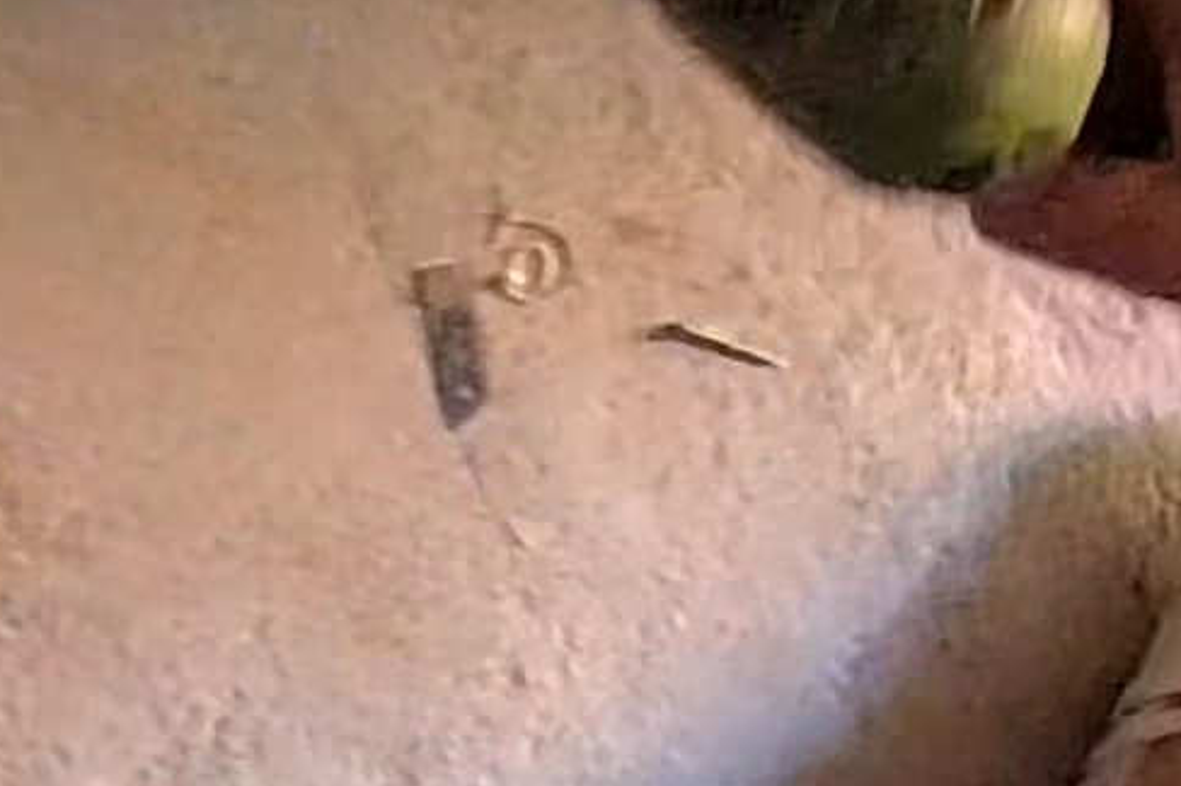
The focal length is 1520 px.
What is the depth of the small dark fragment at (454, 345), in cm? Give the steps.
Opposite edges: (437, 261), (468, 422)
Physical span ≈ 5.6 cm
Span in pixels = √((468 - 437)² + (422 - 261)²) = 164 px
Depth = focal length × physical span / span in pixels = 1520 × 5.6 / 164 = 51.9 cm
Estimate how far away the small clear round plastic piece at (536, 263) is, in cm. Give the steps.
Opposite edges: (522, 216), (522, 303)
Physical span ≈ 3.0 cm
Span in pixels = 303 - 216 = 87 px
Depth = focal length × physical span / span in pixels = 1520 × 3.0 / 87 = 52.4 cm
